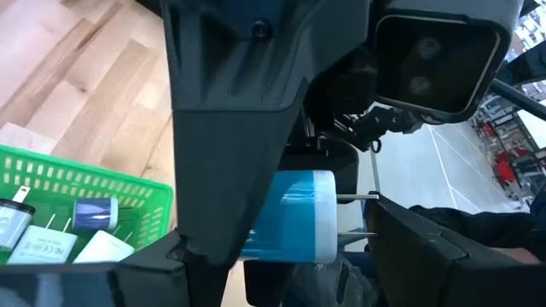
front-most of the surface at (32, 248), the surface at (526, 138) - the surface at (32, 248)
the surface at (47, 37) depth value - 12.9 in
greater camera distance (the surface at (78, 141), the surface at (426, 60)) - the surface at (78, 141)
